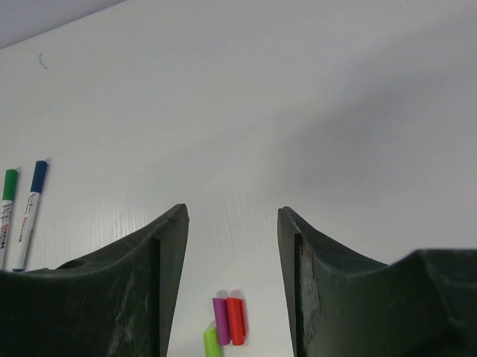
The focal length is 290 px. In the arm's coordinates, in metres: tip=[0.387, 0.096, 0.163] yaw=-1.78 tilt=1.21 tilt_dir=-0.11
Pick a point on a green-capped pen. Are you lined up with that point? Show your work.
Green-capped pen: pixel (10, 174)
Where the gripper would land, going straight down: (278, 239)
Offset right in the image ≈ -0.345 m
Offset up in the image ≈ 0.087 m
Image right, in the arm's axes = (cos(yaw), sin(yaw)) = (cos(-1.78), sin(-1.78)) = (-0.208, -0.978)
Image up, in the arm's axes = (-sin(yaw), cos(yaw)) = (0.978, -0.208)
Move = offset right · image right + offset up · image up = -0.345 · (-0.208, -0.978) + 0.087 · (0.978, -0.208) = (0.157, 0.319) m
Target = tip + move = (0.387, 0.096) + (0.157, 0.319) = (0.544, 0.415) m
Length of the move = √(0.157² + 0.319²) = 0.356 m
Lined up (within 0.02 m)? 0.356 ≥ 0.02, so no
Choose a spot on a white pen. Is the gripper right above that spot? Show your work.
White pen: pixel (42, 165)
Where the gripper would land, going straight down: (278, 239)
Offset right in the image ≈ -0.299 m
Offset up in the image ≈ 0.096 m
Image right, in the arm's axes = (cos(yaw), sin(yaw)) = (cos(-1.78), sin(-1.78)) = (-0.208, -0.978)
Image up, in the arm's axes = (-sin(yaw), cos(yaw)) = (0.978, -0.208)
Move = offset right · image right + offset up · image up = -0.299 · (-0.208, -0.978) + 0.096 · (0.978, -0.208) = (0.156, 0.272) m
Target = tip + move = (0.387, 0.096) + (0.156, 0.272) = (0.543, 0.368) m
Length of the move = √(0.156² + 0.272²) = 0.314 m
Lined up (within 0.02 m)? 0.314 ≥ 0.02, so no
